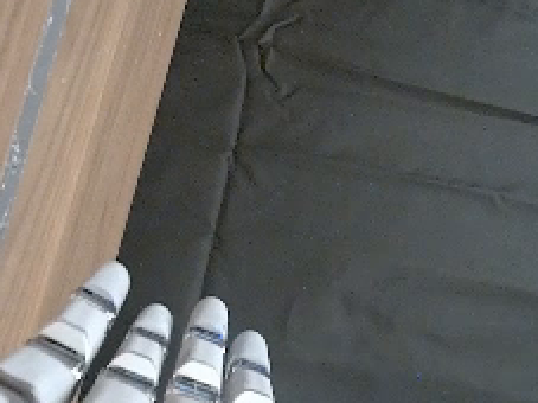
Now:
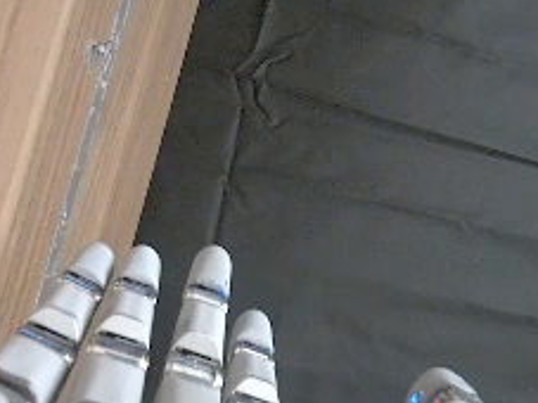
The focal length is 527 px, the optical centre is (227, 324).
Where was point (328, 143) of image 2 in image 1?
[343, 112]
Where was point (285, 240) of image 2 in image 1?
[297, 220]
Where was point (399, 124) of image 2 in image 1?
[423, 90]
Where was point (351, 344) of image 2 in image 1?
[373, 335]
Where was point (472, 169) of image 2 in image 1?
[507, 137]
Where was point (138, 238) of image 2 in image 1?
[135, 221]
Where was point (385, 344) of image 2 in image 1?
[411, 335]
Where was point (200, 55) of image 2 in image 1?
[201, 21]
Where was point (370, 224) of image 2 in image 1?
[392, 200]
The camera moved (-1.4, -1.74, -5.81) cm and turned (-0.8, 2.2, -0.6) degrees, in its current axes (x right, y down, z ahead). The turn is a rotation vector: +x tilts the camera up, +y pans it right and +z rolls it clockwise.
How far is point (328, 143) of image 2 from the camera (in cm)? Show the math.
Match in image 1: (343, 112)
Lens distortion: small, but non-square pixels can throw off triangulation
Depth by eye ≈ 61.3 cm
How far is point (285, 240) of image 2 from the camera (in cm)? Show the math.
Match in image 1: (297, 220)
Lens distortion: small, but non-square pixels can throw off triangulation
Depth by eye ≈ 60.6 cm
